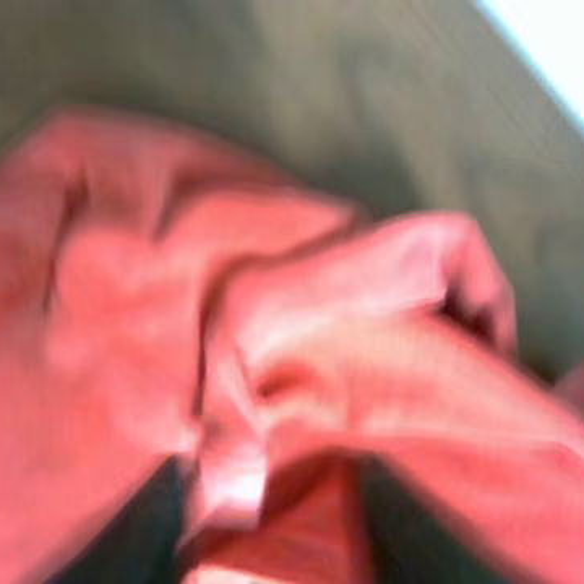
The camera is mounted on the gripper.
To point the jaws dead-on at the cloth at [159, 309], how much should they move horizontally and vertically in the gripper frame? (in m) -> 0.042 metres to the left; 0.021 metres down
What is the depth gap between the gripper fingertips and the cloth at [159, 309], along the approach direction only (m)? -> ~0.105 metres
